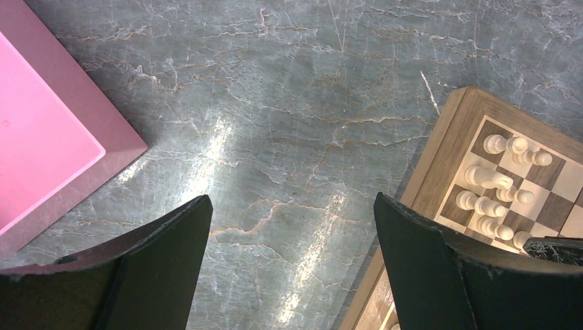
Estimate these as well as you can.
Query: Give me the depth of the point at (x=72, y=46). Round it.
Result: around 0.23 meters
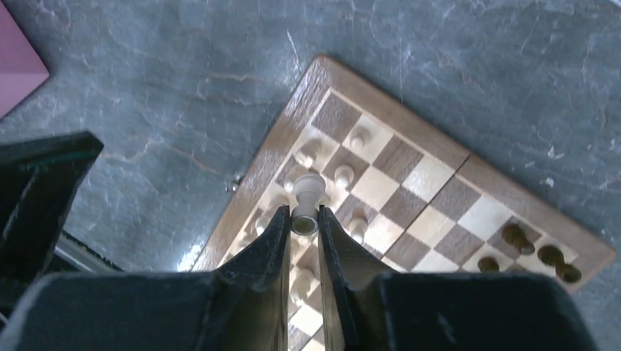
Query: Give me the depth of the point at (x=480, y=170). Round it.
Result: around 0.25 meters
